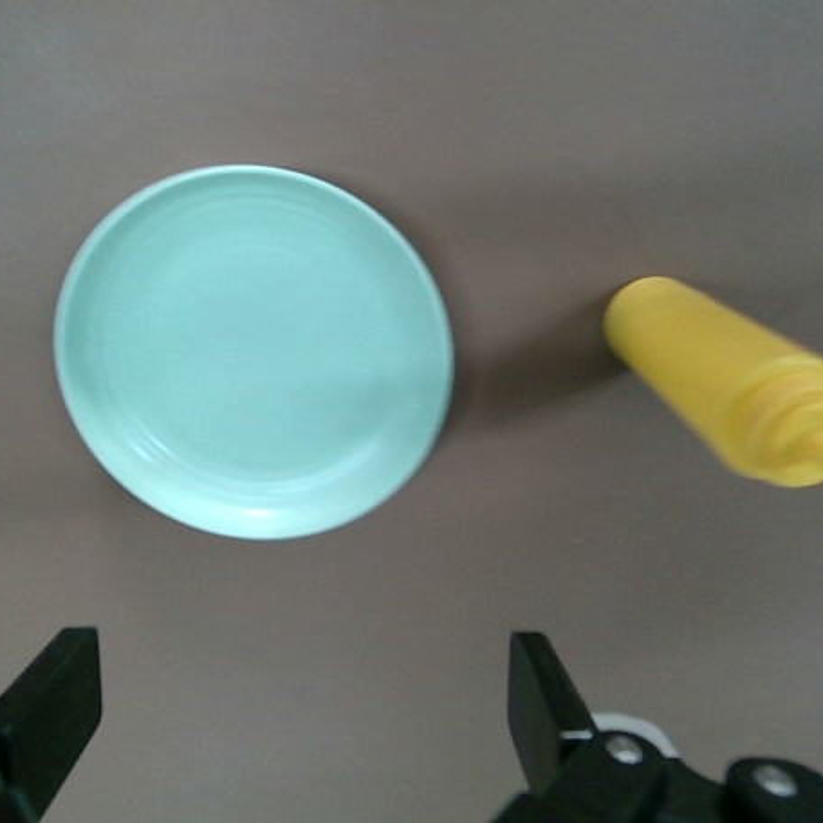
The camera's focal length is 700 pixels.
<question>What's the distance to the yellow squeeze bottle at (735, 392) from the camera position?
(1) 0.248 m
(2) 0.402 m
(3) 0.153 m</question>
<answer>(1)</answer>
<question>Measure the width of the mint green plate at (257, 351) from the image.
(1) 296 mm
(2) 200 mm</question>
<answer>(2)</answer>
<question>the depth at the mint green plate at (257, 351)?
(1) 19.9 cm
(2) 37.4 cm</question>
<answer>(2)</answer>
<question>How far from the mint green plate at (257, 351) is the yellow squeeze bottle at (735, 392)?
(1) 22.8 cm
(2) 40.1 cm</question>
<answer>(1)</answer>
